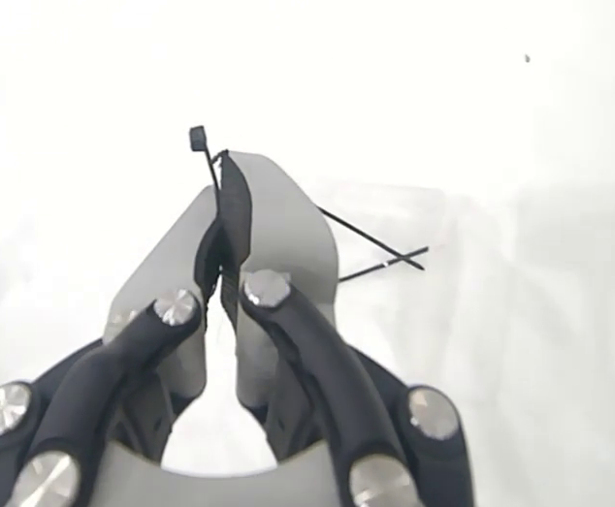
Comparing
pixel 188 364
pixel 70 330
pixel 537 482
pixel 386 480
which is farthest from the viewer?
pixel 70 330

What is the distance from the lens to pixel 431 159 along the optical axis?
22.3cm

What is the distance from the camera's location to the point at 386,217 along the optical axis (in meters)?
0.23

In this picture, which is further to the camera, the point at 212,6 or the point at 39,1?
the point at 39,1

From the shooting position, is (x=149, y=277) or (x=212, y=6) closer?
(x=149, y=277)

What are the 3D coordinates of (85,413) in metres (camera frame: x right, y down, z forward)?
(-0.034, 0.024, 0.066)

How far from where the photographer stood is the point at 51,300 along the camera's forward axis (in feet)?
1.18

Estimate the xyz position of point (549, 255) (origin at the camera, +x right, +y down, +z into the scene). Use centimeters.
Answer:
(9.8, -0.2, 19.6)

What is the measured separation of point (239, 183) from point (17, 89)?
0.43m

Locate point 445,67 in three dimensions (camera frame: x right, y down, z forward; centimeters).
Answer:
(7.0, -9.8, 22.2)

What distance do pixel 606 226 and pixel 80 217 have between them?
0.35m

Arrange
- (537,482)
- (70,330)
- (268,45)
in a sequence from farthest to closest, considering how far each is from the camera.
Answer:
(70,330), (268,45), (537,482)

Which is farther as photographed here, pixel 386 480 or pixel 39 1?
pixel 39 1

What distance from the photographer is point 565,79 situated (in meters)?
0.20

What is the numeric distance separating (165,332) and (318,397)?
29 mm

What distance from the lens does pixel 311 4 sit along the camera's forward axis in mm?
260

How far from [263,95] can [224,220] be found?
19.3 cm

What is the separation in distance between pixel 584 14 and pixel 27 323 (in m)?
0.45

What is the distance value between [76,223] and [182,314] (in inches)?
12.75

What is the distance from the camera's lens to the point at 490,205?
208mm

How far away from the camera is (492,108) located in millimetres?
210

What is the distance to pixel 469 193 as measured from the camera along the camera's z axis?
8.39 inches

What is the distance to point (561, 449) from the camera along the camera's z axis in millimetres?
191
